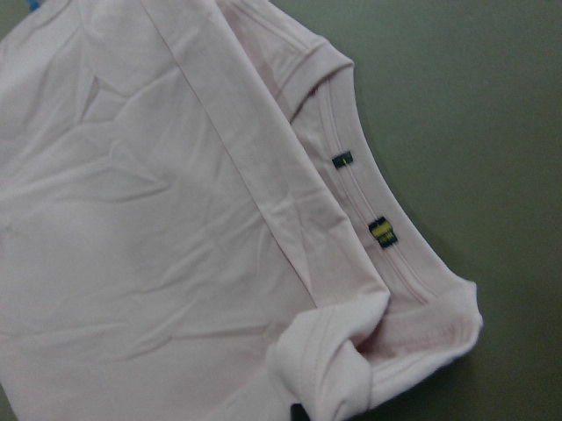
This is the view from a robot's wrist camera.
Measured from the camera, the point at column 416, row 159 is 24.4 cm away.
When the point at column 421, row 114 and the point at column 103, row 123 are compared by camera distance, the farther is the point at column 103, row 123.
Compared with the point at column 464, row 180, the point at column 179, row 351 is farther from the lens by 4.6 cm.
